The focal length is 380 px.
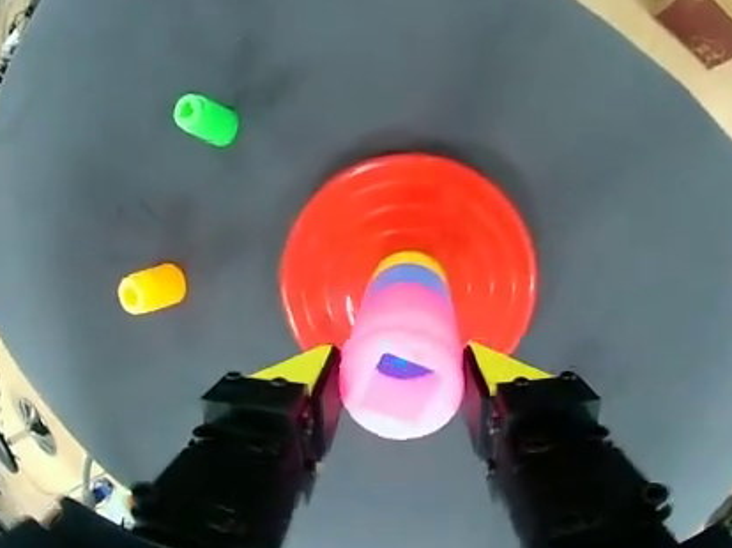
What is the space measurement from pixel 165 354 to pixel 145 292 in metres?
0.085

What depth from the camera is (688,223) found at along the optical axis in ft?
0.733

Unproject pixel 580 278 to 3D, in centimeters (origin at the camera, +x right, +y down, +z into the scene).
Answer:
(15.5, 0.8, 24.2)

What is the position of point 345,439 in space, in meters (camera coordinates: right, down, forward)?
(-0.019, 0.134, 0.282)

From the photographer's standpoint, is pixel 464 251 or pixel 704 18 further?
pixel 704 18

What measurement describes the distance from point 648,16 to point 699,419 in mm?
1354

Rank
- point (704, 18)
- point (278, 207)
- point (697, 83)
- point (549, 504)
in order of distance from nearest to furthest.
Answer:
point (549, 504)
point (278, 207)
point (704, 18)
point (697, 83)

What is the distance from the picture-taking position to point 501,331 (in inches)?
9.11

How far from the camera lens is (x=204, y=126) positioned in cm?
21.6

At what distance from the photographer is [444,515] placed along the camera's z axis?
0.942 feet

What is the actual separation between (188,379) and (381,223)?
217 millimetres

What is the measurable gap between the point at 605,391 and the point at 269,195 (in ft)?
1.006

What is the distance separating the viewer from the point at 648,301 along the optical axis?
23.8 centimetres

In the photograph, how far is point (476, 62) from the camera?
0.226m

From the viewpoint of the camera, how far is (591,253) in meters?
0.238

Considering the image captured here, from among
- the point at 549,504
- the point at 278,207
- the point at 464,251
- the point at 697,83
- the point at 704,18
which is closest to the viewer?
the point at 549,504

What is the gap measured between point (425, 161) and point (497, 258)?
2.98 inches

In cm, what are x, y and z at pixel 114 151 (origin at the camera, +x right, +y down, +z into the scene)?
(-23.3, -9.8, 27.0)

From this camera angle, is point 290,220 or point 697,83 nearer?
point 290,220

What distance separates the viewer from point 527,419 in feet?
0.249

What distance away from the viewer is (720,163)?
8.22 inches

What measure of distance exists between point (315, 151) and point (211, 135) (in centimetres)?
7.6

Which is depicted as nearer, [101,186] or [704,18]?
[101,186]
